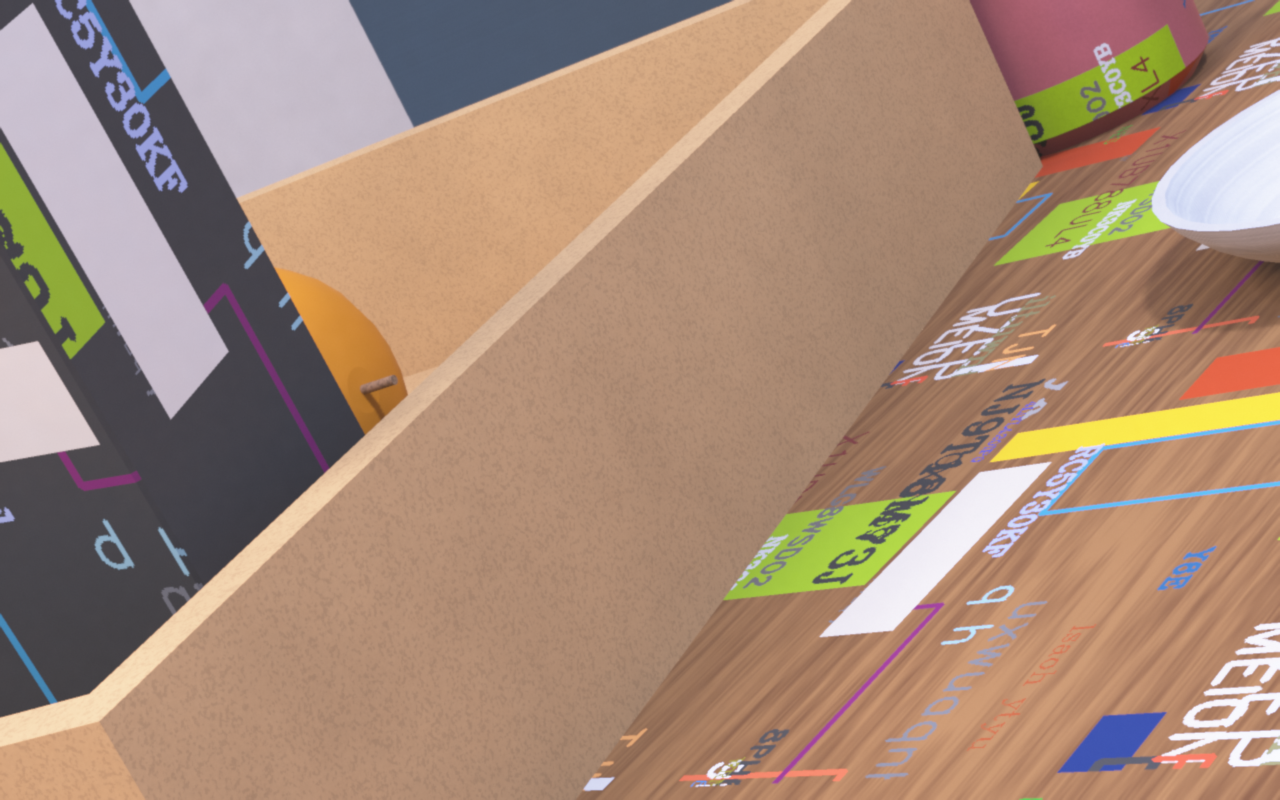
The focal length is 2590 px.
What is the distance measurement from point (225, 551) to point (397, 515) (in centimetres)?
3.2

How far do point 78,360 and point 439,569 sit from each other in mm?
73

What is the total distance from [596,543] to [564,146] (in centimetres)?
29.1

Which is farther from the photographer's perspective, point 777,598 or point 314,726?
point 777,598

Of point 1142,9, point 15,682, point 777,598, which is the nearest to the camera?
point 15,682

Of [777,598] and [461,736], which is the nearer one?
[461,736]

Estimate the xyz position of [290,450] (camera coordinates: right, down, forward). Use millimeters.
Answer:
(-64, 9, 475)

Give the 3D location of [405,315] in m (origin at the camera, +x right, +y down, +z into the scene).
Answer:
(-0.074, -0.027, 0.821)

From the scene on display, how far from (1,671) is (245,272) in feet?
0.291

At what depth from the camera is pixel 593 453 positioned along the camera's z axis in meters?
0.503

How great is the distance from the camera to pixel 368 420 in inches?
25.37

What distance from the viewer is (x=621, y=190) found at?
2.516ft

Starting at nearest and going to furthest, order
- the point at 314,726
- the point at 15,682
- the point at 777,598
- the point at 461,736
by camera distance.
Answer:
the point at 314,726 < the point at 461,736 < the point at 15,682 < the point at 777,598

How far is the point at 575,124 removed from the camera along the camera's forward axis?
0.763 m

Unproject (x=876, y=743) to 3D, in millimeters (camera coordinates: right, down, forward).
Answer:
(40, 58, 435)

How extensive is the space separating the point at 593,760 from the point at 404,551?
60mm

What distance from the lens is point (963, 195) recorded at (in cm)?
67.3

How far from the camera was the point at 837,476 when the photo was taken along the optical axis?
0.565m

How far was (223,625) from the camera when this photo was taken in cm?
40.7

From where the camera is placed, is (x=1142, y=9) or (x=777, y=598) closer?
(x=777, y=598)

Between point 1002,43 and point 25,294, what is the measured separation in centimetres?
36.2

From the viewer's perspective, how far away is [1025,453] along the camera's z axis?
52.6cm

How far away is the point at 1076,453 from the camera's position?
1.683 feet
